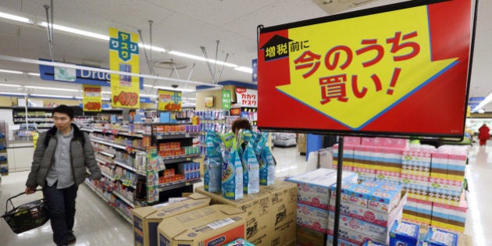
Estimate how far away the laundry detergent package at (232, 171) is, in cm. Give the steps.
Endpoints: (235, 142), (237, 199)
Actual size ≈ 34.3 cm
Size in pixels = √((237 − 235)² + (199 − 142)²) = 57 px
Focal length ≈ 230 px
Distance from the camera = focal length × actual size / size in pixels = 230 × 34.3 / 57 = 138.4 cm
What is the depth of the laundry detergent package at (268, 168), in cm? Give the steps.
Endpoints: (267, 146), (267, 185)
Actual size ≈ 28.2 cm
Size in pixels = 185 − 146 = 39 px
Distance from the camera = focal length × actual size / size in pixels = 230 × 28.2 / 39 = 166.3 cm
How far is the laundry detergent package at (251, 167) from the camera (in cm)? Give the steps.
Endpoints: (250, 146), (252, 193)
Actual size ≈ 30.4 cm
Size in pixels = √((252 − 250)² + (193 − 146)²) = 47 px
Distance from the camera = focal length × actual size / size in pixels = 230 × 30.4 / 47 = 148.8 cm
